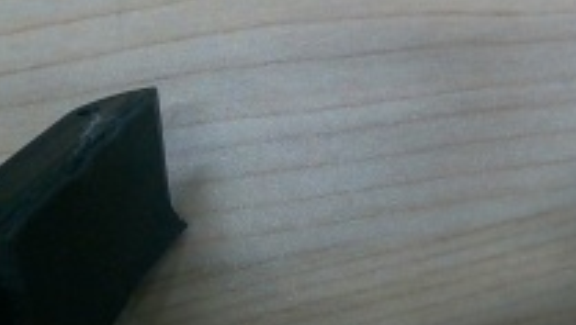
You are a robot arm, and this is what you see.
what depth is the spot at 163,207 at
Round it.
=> 10 cm
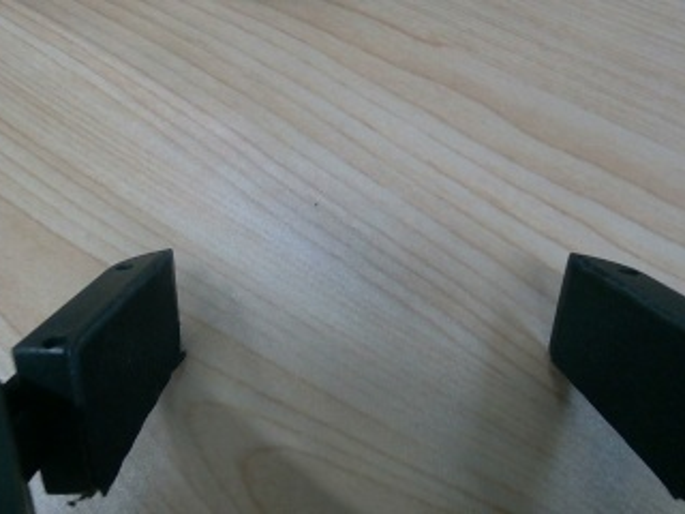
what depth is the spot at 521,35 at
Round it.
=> 15 cm
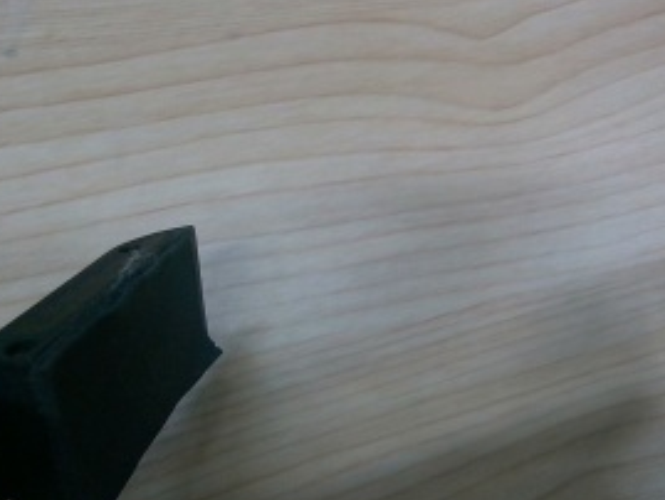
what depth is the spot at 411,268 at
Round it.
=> 11 cm
